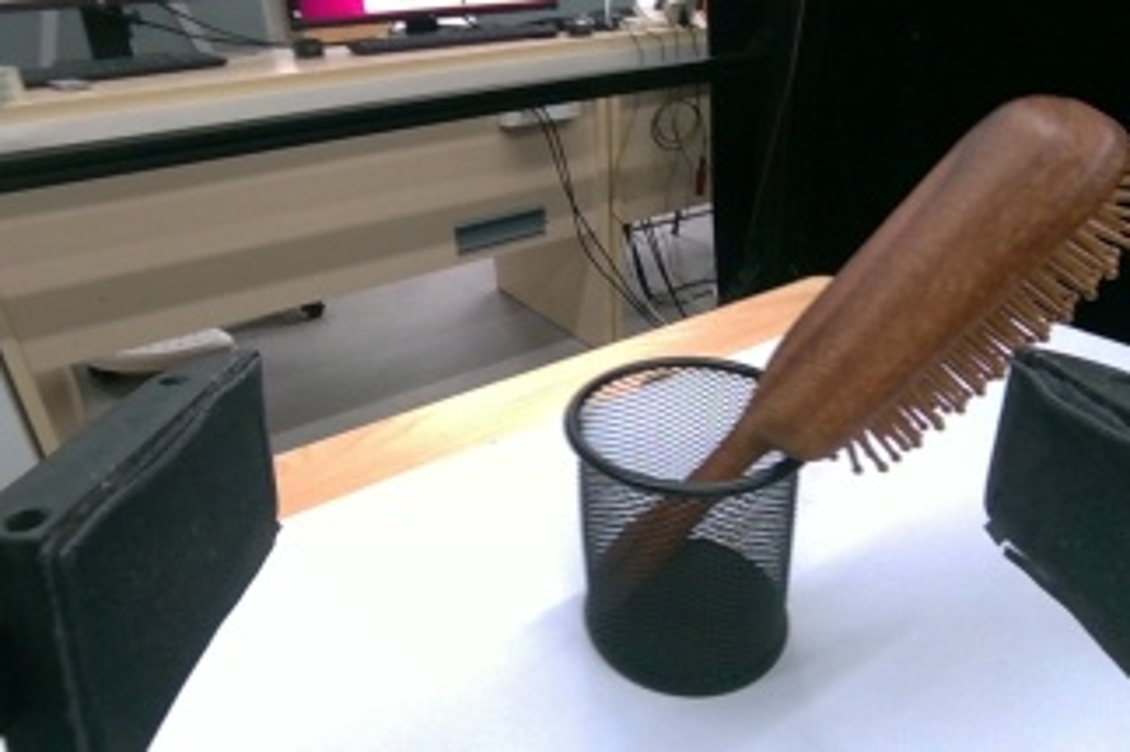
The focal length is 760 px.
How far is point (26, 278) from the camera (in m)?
1.19
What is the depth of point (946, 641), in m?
0.30
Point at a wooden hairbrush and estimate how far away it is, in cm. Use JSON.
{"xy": [1002, 243], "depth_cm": 20.0}
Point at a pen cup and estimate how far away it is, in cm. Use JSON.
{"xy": [687, 540], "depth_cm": 25.1}
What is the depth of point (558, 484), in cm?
40.4
